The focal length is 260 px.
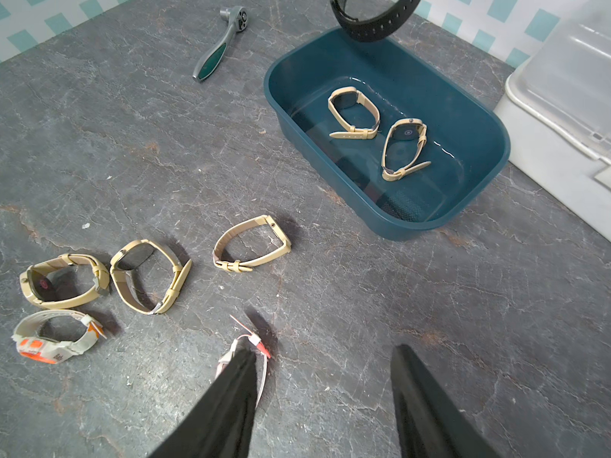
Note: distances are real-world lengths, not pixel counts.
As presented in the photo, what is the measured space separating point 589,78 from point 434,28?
0.896ft

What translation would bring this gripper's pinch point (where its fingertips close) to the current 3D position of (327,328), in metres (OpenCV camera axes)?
(0.014, 0.039, 0.149)

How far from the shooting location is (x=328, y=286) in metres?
0.26

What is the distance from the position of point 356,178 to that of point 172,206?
0.21 meters

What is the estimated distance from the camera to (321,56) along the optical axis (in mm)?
320

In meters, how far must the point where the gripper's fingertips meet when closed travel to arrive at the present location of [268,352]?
0.14

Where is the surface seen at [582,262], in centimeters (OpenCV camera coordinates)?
(28.9, 3.3, 25.0)

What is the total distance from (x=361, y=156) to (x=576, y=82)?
0.20 m

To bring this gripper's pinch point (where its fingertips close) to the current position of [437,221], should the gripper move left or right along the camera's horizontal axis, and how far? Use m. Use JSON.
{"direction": "right", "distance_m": 0.103}

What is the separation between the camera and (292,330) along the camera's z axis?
0.25 meters

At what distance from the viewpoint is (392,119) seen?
327 mm

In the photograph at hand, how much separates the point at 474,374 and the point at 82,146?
50.3 centimetres

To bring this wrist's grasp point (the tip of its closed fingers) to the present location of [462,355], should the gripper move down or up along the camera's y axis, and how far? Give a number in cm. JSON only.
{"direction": "down", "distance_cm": 5.9}

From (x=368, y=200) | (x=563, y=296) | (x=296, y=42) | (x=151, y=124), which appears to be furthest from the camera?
(x=296, y=42)

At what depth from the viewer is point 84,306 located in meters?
0.27

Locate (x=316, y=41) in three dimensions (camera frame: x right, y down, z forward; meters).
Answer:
(0.013, -0.210, 0.303)

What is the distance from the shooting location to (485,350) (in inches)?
8.99

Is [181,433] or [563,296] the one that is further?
[563,296]

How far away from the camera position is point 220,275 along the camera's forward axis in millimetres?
271

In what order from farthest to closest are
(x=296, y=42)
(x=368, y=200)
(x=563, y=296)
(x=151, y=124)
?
(x=296, y=42), (x=151, y=124), (x=563, y=296), (x=368, y=200)

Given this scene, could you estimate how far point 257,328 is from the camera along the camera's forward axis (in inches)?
9.82

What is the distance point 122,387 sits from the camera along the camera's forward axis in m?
0.24

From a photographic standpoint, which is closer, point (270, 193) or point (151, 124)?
point (270, 193)

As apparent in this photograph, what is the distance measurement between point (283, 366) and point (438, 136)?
0.968ft

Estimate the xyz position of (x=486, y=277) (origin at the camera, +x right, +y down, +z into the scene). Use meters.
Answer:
(0.185, 0.046, 0.252)

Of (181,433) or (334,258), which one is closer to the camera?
(181,433)

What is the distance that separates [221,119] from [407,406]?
1.182 feet
